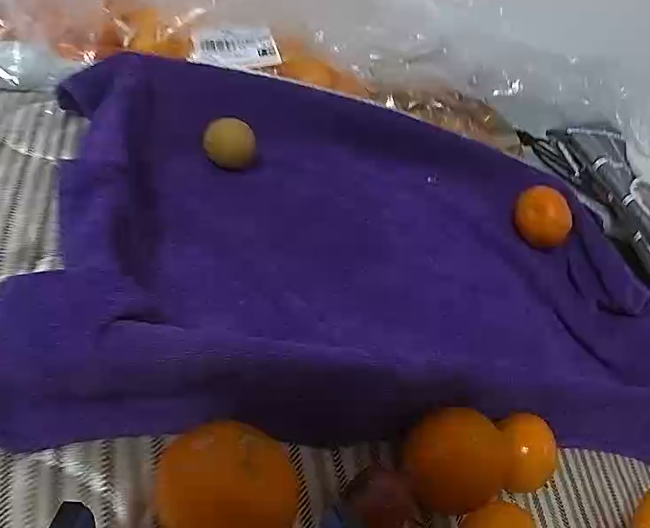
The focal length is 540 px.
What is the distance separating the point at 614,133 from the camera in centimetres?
48.9

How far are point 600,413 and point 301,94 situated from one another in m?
0.236

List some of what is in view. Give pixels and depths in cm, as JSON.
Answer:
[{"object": "large orange", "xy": [224, 490], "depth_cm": 12.3}]

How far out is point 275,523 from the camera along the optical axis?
5.00 inches

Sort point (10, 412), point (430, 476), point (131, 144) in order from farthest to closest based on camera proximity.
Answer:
point (131, 144)
point (430, 476)
point (10, 412)

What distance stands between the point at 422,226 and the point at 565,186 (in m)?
0.164

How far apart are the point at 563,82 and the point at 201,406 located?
0.410 m

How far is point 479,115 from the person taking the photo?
1.461 feet

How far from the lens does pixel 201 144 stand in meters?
0.273

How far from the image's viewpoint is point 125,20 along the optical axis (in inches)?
12.73

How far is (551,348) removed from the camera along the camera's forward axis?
0.276 meters

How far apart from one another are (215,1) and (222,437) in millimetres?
307

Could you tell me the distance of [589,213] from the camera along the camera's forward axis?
15.63 inches

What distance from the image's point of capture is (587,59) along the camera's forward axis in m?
0.457

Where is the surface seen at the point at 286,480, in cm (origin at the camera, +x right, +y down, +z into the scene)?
(-0.9, 5.7, 13.4)

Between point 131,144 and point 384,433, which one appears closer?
point 384,433

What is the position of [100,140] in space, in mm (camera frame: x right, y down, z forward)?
(-88, -54, 203)

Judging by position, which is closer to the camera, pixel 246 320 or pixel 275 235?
pixel 246 320
